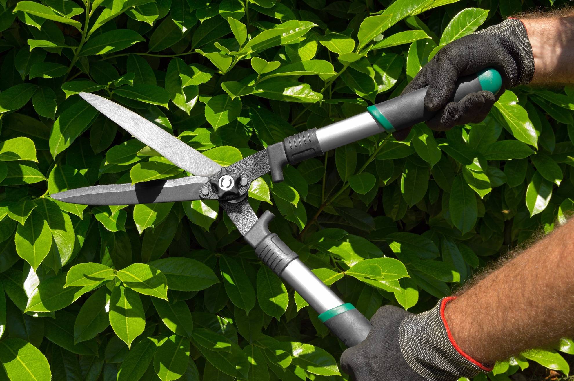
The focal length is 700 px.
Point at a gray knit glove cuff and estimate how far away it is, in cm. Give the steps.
Position in the image: (514, 49)
Opposite edges: (501, 22), (527, 83)
Apparent span = √((527 − 501)² + (83 − 22)²) = 66 px
True span ≈ 8.9 cm
Distance from the camera = focal length × true span / apparent span = 700 × 8.9 / 66 = 94.4 cm
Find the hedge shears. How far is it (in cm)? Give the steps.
Position in the image: (254, 169)
Opposite edges: (54, 196), (499, 86)
Apparent span = √((499 − 54)² + (196 − 86)²) = 458 px
True span ≈ 56.2 cm
Distance from the camera = focal length × true span / apparent span = 700 × 56.2 / 458 = 85.9 cm
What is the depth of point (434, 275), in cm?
109.6
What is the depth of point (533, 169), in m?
1.22
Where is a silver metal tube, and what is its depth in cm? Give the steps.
Position in the image: (348, 131)
Opposite edges: (317, 140), (377, 123)
Apparent span = √((377 − 317)² + (140 − 123)²) = 62 px
True span ≈ 7.7 cm
Distance from the camera = focal length × true span / apparent span = 700 × 7.7 / 62 = 86.9 cm
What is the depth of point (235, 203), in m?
0.88
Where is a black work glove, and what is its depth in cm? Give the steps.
Position in the image: (468, 62)
Opposite edges: (394, 133), (526, 33)
Apparent span = √((526 − 394)² + (133 − 33)²) = 166 px
True span ≈ 21.3 cm
Distance from the camera = focal length × true span / apparent span = 700 × 21.3 / 166 = 89.8 cm
